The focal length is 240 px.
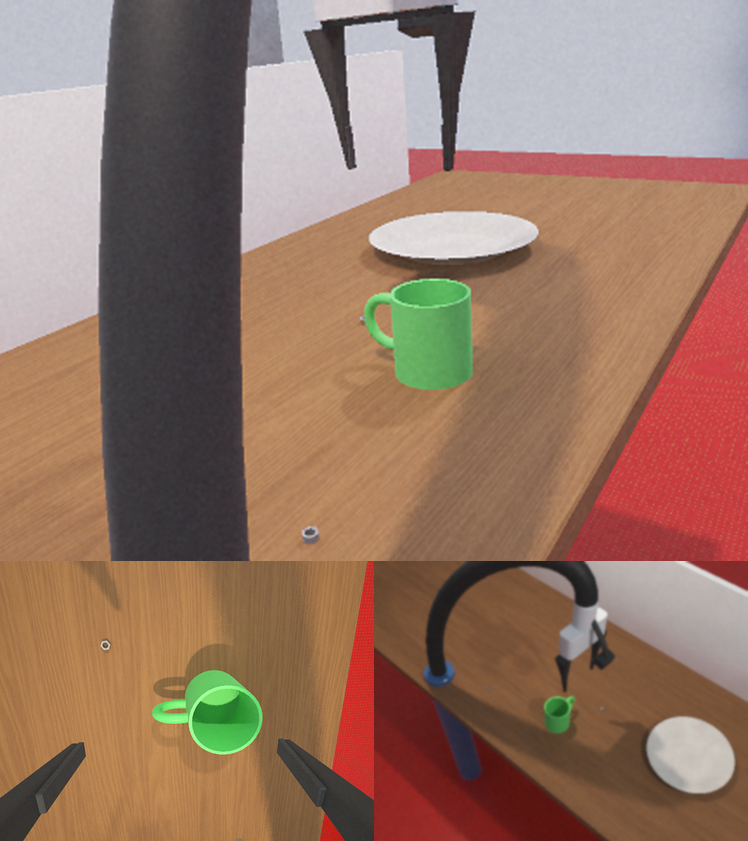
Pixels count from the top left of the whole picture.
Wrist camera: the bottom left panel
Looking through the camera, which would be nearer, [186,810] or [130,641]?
[130,641]

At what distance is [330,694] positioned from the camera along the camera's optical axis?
0.309 meters

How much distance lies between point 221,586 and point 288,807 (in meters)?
0.318

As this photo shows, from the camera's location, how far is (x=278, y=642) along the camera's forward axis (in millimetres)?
285

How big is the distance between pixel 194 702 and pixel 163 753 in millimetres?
125

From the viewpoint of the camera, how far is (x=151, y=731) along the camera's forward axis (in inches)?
12.20

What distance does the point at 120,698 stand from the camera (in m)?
0.295

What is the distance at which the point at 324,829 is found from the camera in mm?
1201

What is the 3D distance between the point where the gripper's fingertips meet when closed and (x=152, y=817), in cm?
27.4

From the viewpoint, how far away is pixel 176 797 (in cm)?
34.3

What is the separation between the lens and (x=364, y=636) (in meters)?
0.925

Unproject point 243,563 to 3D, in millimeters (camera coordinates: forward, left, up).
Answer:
(258, -60, 146)

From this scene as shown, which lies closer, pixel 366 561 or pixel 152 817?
pixel 366 561

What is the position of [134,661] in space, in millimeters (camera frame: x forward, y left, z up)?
(282, 61, 46)

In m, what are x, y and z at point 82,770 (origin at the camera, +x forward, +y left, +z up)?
(0.321, 0.137, -0.091)

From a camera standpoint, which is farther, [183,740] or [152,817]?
[152,817]

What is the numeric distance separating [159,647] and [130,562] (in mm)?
90

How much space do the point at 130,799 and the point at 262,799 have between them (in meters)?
0.188

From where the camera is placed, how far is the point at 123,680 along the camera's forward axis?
11.35 inches

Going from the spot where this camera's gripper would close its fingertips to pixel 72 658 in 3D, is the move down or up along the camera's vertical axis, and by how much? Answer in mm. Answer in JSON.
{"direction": "up", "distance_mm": 72}

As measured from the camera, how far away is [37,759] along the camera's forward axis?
312mm

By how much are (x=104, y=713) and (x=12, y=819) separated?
233mm

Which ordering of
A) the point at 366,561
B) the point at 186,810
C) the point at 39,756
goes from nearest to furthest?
the point at 366,561 < the point at 39,756 < the point at 186,810

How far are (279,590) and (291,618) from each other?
0.112 feet

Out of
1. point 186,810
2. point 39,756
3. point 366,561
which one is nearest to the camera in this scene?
point 366,561

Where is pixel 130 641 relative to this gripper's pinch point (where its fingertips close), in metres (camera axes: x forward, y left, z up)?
(0.152, 0.062, 0.091)

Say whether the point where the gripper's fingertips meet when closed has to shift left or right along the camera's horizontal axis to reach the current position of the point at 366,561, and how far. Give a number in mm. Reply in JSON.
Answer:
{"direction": "right", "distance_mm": 197}
